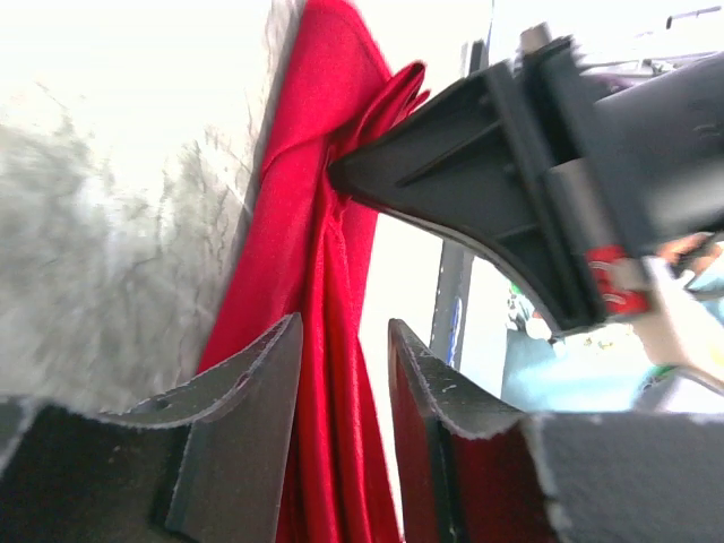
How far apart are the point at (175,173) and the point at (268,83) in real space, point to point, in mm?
59

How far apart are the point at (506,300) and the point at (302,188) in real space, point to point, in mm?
746

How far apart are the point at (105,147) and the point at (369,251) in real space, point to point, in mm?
139

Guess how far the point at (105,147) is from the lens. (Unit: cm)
11.1

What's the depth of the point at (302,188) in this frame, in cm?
17.8

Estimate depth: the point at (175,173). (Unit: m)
0.131

